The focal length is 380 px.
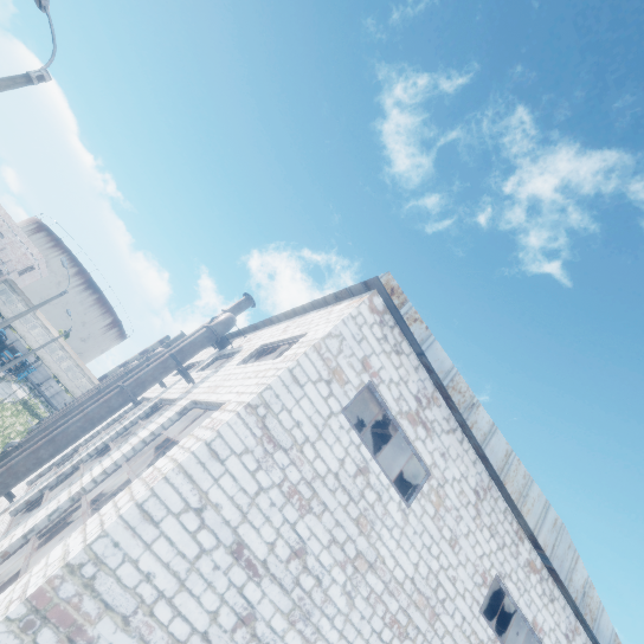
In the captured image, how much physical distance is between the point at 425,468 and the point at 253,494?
4.38 metres

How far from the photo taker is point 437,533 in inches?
348

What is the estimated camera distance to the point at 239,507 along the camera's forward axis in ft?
21.4

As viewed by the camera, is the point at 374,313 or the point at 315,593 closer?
the point at 315,593

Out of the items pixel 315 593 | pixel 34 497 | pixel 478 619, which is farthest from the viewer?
pixel 34 497

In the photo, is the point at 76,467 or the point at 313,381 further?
the point at 76,467

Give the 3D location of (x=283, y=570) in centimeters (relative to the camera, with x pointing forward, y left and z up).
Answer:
(677, 69, -448)

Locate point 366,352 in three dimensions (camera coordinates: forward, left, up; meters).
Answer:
(8.55, -1.01, -0.71)

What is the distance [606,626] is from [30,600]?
1555 cm

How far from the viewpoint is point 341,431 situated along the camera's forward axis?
788cm

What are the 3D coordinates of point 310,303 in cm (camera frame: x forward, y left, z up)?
(1128, 33, 51)

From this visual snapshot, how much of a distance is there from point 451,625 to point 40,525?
9435 millimetres

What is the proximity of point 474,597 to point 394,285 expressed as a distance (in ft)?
25.9

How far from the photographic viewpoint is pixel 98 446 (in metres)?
12.7

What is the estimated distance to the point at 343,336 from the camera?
8.29 m

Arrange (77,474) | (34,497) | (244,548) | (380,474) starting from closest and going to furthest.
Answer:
1. (244,548)
2. (380,474)
3. (34,497)
4. (77,474)

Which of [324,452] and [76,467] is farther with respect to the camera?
[76,467]

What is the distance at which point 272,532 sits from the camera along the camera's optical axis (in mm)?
6777

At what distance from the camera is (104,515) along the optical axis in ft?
19.7

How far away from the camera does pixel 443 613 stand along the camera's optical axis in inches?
337

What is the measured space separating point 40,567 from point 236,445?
10.4 feet

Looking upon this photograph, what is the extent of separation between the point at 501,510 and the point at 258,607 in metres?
7.09

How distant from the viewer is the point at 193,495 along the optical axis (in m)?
6.18
